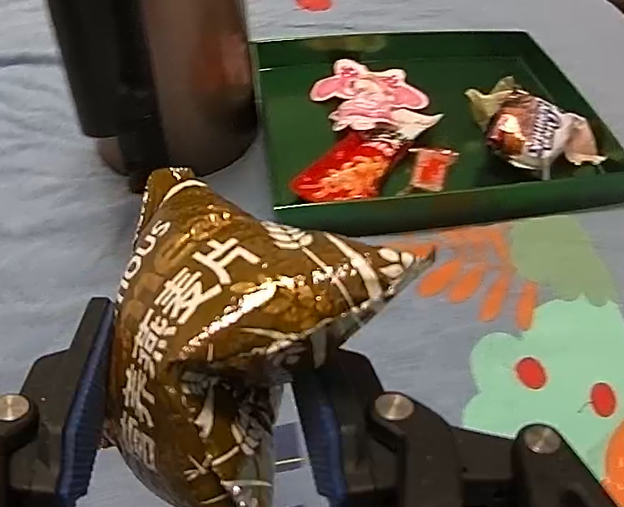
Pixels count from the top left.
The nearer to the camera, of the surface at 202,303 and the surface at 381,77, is the surface at 202,303.
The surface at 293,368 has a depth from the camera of 3.7 in.
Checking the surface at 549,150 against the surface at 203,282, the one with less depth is the surface at 203,282.
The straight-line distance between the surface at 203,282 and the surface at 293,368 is 0.9 in.
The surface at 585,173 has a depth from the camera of 15.4 in.
